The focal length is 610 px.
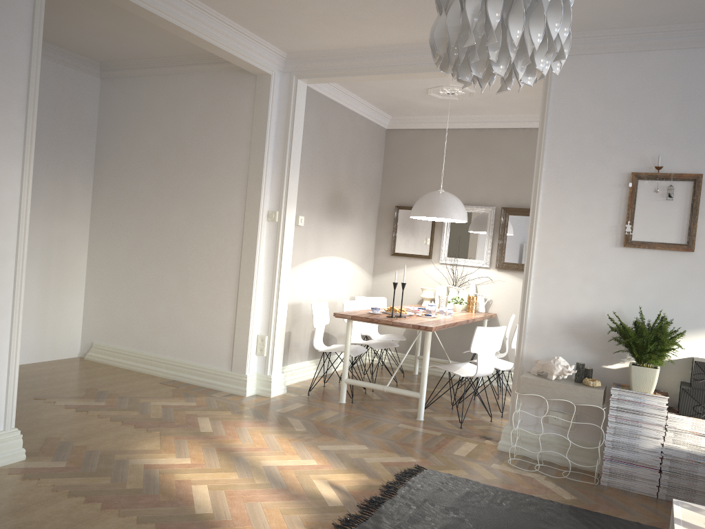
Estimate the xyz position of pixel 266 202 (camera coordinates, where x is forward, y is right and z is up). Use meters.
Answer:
(5.02, -0.70, 0.59)

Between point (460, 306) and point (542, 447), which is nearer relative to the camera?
point (542, 447)

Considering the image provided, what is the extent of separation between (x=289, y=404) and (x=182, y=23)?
9.43 feet

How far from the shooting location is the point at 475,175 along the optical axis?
646 centimetres

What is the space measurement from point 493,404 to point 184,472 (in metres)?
3.11

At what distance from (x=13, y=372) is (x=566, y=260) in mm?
3330

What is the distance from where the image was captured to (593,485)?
3.65 metres

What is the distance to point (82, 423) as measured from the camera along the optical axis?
393cm

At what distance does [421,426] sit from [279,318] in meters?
1.45

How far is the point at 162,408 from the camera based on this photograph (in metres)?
4.41

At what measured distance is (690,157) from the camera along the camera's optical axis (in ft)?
12.1

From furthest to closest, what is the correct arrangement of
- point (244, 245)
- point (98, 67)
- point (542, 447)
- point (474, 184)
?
point (474, 184)
point (98, 67)
point (244, 245)
point (542, 447)

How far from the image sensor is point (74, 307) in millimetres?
5803

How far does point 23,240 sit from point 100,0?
194cm

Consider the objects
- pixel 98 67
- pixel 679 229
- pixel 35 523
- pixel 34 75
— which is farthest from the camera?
pixel 98 67

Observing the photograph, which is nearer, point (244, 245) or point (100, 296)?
point (244, 245)

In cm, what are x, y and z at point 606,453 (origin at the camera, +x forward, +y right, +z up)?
(366, 152, -107)

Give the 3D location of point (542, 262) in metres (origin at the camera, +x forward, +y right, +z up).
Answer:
(4.08, 1.27, 0.08)

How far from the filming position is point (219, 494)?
3029mm

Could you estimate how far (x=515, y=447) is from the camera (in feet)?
12.9

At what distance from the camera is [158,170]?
5.47 m

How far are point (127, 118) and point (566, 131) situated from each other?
3888mm

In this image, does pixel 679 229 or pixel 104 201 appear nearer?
pixel 679 229
